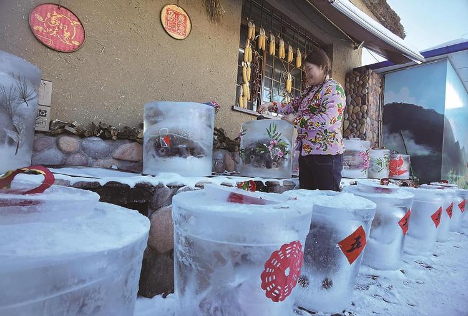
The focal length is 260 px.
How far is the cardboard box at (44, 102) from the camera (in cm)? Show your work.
Opposite edges: (47, 80), (41, 131)
Actual size: about 32.3 cm
Size in pixels = sqrt((47 - 41)^2 + (131 - 80)^2) = 51 px
Distance from the camera = focal length * actual size / size in pixels = 260 * 32.3 / 51 = 164.7 cm
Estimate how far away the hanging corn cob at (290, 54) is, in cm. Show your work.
Opposite edges: (289, 44), (289, 62)
Actual size: about 25.7 cm
Size in pixels = 62 - 44 = 18 px
Distance from the camera = focal length * actual size / size in pixels = 260 * 25.7 / 18 = 371.2 cm
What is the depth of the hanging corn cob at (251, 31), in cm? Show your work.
Opposite edges: (251, 20), (251, 39)
Actual size: about 23.6 cm
Size in pixels = 39 - 20 = 19 px
Distance from the camera = focal length * actual size / size in pixels = 260 * 23.6 / 19 = 322.9 cm
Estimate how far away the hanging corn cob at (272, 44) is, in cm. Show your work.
Opposite edges: (272, 33), (272, 55)
Actual size: about 28.5 cm
Size in pixels = 55 - 33 = 22 px
Distance from the camera = focal length * actual size / size in pixels = 260 * 28.5 / 22 = 336.8 cm
